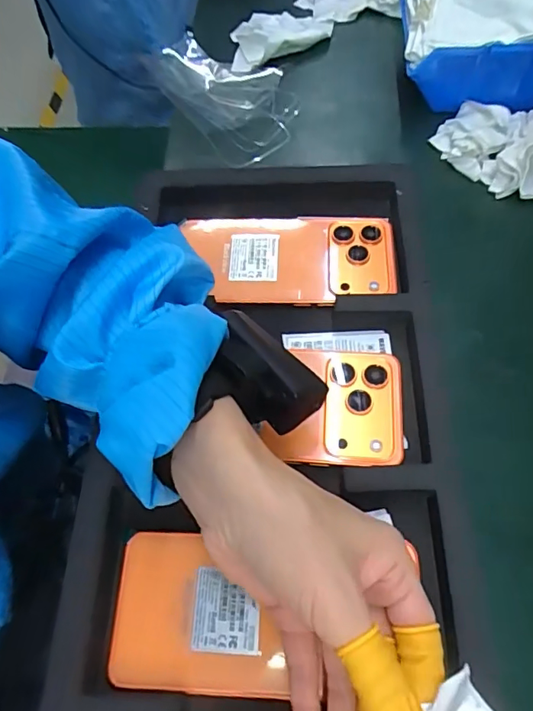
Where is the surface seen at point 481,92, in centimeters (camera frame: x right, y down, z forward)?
(19.0, -23.2, 42.8)

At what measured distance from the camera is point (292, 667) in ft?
0.770

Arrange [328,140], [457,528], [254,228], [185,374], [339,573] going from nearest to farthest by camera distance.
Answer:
[339,573] → [185,374] → [457,528] → [254,228] → [328,140]

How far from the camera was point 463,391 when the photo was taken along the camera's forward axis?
0.319 m

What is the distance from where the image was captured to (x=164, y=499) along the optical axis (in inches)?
9.87

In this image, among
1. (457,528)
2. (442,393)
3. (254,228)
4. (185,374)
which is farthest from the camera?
(254,228)

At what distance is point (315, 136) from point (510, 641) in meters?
0.406

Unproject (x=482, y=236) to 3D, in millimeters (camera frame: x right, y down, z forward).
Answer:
(165, -92, 374)

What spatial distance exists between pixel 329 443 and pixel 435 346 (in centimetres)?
9.6

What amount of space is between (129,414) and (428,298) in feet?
0.701

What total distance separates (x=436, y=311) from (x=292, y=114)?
0.249 m

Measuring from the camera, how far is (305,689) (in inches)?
8.99

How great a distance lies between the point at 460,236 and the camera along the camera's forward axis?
36.3cm

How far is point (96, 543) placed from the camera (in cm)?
28.3

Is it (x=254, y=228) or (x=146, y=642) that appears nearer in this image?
(x=146, y=642)

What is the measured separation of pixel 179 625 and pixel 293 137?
39.9cm

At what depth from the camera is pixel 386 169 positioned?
14.94 inches

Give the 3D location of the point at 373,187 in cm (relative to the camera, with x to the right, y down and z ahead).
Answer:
(8.2, -13.0, 37.5)

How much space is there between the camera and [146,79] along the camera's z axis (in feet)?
2.535

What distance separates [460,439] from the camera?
303 millimetres

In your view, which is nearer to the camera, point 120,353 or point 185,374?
point 185,374

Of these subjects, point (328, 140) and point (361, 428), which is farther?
point (328, 140)
